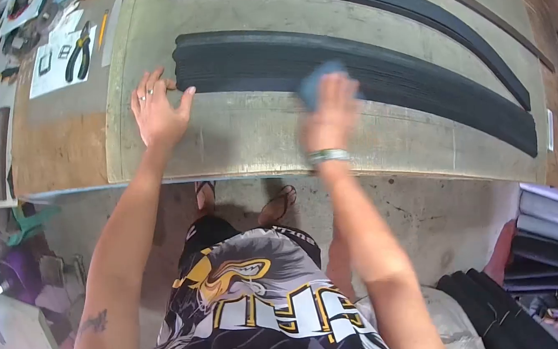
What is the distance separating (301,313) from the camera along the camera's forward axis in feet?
0.804

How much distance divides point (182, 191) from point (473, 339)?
5.766 ft

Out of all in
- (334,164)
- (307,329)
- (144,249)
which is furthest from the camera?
(334,164)

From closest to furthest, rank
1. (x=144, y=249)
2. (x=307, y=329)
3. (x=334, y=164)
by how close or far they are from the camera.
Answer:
(x=307, y=329) → (x=144, y=249) → (x=334, y=164)

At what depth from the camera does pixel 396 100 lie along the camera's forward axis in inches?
19.84

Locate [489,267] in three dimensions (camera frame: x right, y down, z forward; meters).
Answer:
(1.885, 0.746, 1.586)

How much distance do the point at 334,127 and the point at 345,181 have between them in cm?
10.6

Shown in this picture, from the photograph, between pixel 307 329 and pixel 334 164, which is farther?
pixel 334 164

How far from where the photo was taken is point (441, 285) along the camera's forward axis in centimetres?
159.2

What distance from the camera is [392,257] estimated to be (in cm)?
33.6

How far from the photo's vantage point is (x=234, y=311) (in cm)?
22.7

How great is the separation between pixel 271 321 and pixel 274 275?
9.4 cm

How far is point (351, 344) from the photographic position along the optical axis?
0.666 feet

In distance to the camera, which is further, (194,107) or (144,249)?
(194,107)

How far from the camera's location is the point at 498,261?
5.217 ft

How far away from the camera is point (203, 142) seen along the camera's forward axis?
467 millimetres

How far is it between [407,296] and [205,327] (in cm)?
24.5

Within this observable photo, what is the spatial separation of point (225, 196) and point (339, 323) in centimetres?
110.5

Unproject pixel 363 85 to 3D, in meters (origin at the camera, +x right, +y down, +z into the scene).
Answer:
(0.170, -0.188, 0.488)

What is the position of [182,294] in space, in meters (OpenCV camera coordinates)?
(-0.155, 0.184, 0.352)

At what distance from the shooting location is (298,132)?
0.488 metres

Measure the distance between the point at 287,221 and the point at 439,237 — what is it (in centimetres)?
114.0
